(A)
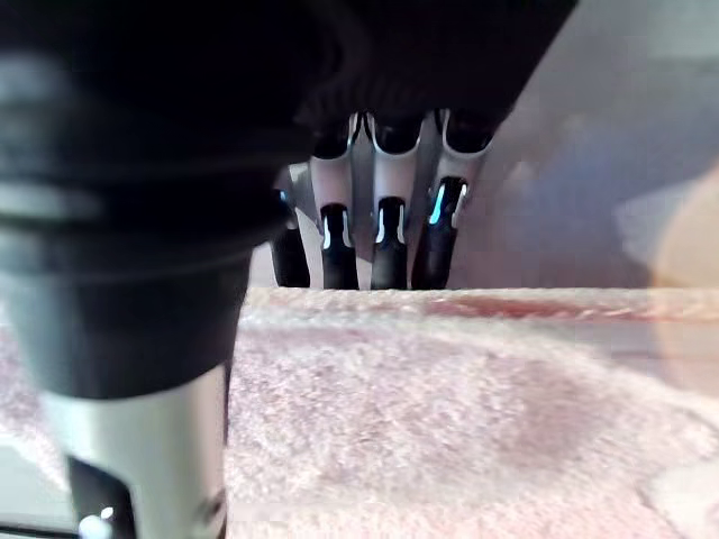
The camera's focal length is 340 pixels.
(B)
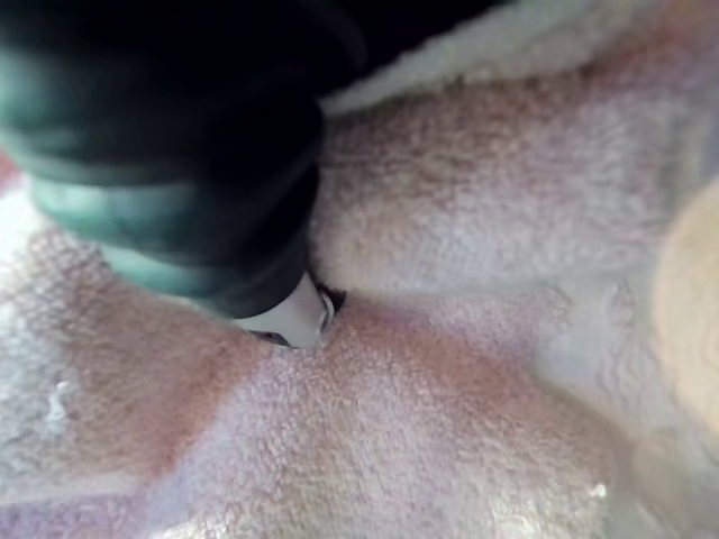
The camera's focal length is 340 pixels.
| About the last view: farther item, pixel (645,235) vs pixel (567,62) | pixel (645,235) |
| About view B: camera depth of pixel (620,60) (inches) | 2.7 |
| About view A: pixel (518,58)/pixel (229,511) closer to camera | pixel (518,58) |
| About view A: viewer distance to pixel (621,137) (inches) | 4.1 |
